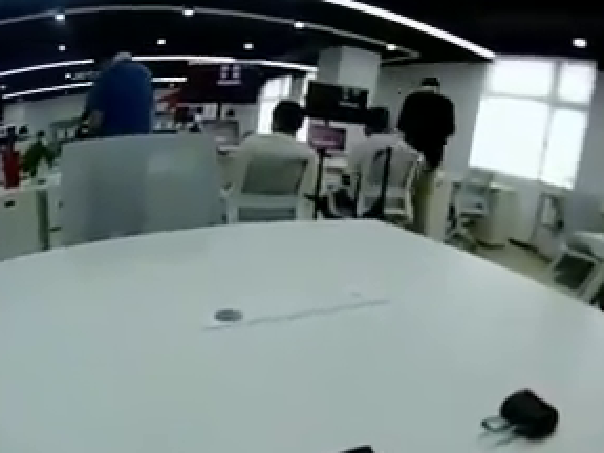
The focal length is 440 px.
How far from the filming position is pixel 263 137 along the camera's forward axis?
8.612 feet

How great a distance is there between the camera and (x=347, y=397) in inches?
16.23

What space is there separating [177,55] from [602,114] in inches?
214.25

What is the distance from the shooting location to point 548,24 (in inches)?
154.98

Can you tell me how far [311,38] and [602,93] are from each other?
3.98 metres

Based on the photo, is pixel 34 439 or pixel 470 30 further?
pixel 470 30

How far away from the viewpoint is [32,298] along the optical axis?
0.66 meters

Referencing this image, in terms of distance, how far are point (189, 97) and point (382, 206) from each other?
174.5 cm

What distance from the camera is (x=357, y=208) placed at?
302.8cm

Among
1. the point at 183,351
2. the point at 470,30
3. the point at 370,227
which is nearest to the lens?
the point at 183,351

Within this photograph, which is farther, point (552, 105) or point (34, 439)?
point (552, 105)

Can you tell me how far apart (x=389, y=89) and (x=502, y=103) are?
2.01m

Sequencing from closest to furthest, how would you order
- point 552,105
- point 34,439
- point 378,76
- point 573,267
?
point 34,439, point 573,267, point 552,105, point 378,76

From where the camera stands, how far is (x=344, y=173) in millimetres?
3191

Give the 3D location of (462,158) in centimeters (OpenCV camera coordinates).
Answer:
(198.1, -95.3, 544.1)

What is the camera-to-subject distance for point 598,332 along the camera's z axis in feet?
2.06

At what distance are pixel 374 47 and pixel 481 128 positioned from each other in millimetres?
2039

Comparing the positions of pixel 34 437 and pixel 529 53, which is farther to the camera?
pixel 529 53

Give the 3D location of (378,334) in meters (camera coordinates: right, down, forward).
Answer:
(0.099, 0.140, 0.559)

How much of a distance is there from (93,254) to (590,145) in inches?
183.46

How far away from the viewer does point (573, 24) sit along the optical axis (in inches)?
144.95

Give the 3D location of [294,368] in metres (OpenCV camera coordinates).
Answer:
(-0.010, 0.152, 0.465)

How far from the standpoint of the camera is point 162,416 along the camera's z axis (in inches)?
14.57
